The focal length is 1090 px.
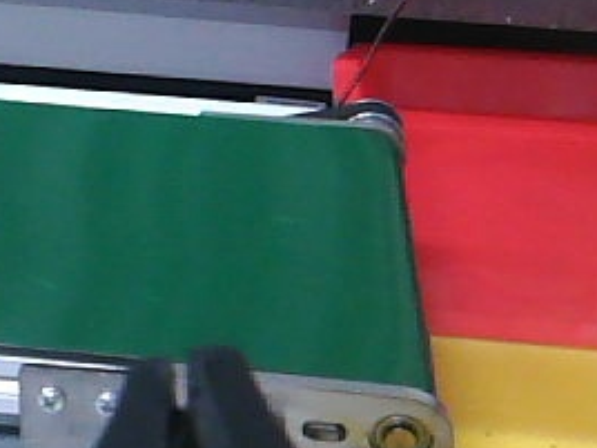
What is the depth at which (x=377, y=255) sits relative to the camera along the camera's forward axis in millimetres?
347

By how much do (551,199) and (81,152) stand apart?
0.236 meters

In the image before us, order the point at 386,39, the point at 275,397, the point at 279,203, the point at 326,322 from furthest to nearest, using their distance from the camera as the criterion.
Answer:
the point at 386,39
the point at 279,203
the point at 326,322
the point at 275,397

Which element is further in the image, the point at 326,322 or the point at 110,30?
the point at 110,30

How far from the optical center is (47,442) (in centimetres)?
29.9

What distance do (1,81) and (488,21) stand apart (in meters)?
0.268

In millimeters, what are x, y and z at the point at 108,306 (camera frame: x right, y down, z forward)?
(-54, 24, 312)

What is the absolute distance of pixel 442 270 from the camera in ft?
1.518

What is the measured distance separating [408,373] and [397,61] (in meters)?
0.308

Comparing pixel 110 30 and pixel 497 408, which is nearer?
pixel 497 408

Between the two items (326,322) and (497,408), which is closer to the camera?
(326,322)

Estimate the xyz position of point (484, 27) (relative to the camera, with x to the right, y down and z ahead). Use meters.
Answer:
(0.095, -0.101, 0.576)

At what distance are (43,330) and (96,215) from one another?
0.063 metres

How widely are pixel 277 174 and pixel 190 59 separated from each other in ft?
0.742

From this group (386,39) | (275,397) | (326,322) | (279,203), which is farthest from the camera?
(386,39)

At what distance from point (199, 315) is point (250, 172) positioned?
0.280ft

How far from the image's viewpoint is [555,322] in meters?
0.439

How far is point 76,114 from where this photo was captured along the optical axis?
1.350 feet

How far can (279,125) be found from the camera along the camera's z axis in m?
0.416

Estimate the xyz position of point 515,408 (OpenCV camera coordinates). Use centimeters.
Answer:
(7.1, 6.1, 38.4)

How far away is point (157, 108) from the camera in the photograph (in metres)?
0.582

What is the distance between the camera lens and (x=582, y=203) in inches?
20.49

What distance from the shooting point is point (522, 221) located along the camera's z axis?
19.74 inches
